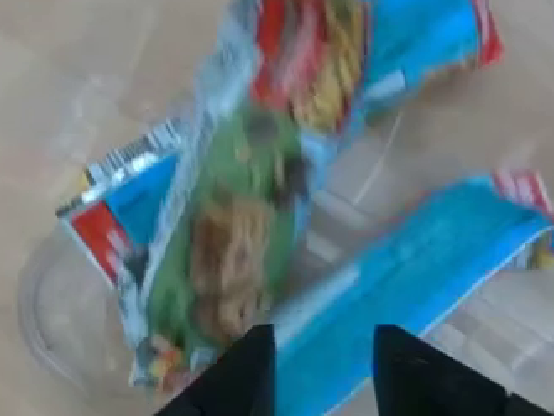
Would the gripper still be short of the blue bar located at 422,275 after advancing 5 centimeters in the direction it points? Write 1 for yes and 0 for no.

0

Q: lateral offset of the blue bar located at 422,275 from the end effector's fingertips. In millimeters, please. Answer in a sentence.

The arm's lateral step to align the jaws with the blue bar located at 422,275 is 28 millimeters to the right.

